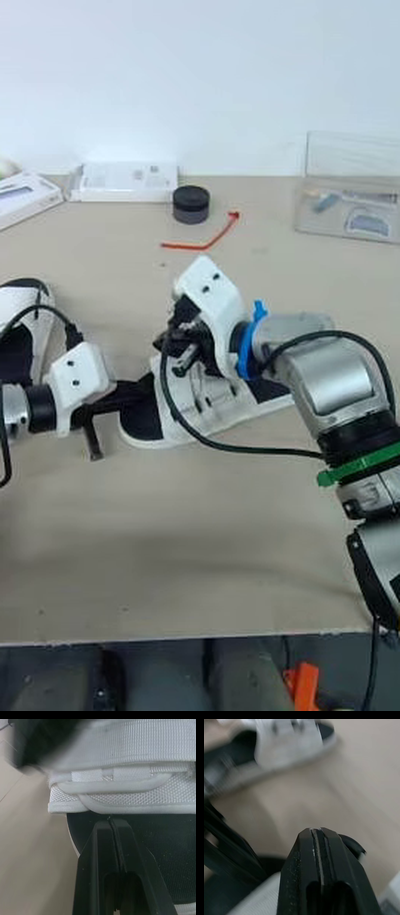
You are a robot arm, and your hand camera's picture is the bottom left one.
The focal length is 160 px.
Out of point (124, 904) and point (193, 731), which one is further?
point (193, 731)

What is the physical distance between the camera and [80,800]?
110 millimetres

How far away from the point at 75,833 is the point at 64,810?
0.061 ft

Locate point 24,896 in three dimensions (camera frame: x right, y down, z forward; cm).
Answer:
(-5.6, 6.1, 12.0)

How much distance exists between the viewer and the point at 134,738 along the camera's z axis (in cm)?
9.6

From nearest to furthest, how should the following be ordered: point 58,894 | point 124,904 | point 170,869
1. point 124,904
2. point 170,869
3. point 58,894

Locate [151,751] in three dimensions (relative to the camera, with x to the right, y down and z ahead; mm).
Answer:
(30, -38, 91)

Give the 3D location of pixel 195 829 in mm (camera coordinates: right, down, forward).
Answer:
(57, 7, 95)

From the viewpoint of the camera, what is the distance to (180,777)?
0.10 meters

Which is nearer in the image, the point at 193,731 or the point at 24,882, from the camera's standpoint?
the point at 193,731

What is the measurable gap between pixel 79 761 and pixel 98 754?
13 millimetres

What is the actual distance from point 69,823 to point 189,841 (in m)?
0.08

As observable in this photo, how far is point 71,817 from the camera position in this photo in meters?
0.12

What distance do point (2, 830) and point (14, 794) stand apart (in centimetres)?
6.9

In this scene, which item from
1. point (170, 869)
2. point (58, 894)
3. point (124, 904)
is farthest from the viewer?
point (58, 894)

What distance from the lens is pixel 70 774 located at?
0.11 meters

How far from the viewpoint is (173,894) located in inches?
3.12

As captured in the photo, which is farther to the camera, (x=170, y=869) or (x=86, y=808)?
(x=86, y=808)

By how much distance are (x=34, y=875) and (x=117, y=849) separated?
0.10 m

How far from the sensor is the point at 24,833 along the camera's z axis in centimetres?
16.7

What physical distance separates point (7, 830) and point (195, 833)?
18.3 cm

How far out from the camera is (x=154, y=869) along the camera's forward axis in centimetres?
5.8

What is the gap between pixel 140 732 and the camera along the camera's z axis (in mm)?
97
